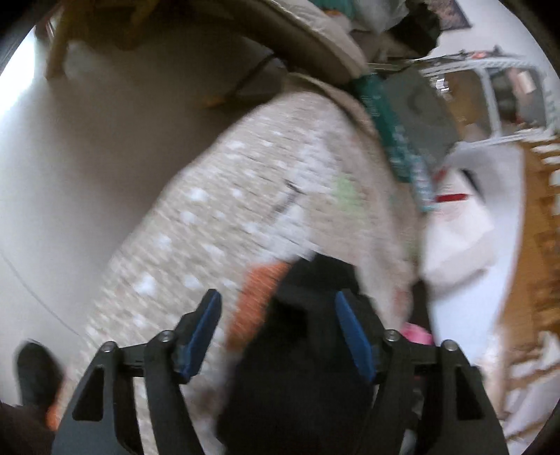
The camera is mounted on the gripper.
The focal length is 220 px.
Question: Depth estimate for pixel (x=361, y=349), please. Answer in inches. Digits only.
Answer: 2.9

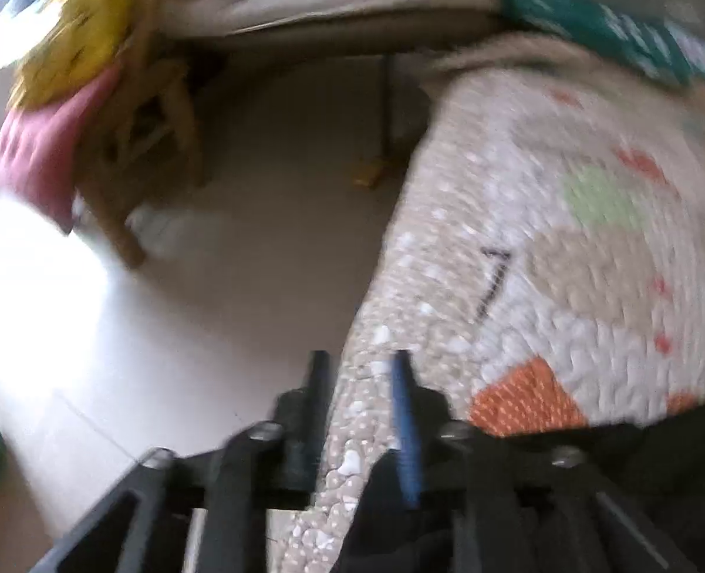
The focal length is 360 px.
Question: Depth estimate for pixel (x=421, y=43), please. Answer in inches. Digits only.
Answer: 16.1

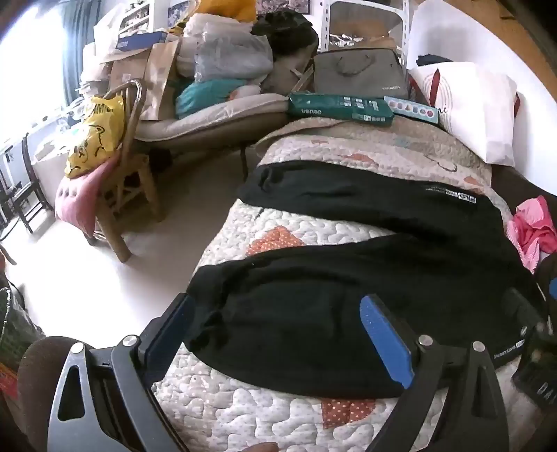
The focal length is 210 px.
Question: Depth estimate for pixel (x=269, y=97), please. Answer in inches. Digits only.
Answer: 21.8

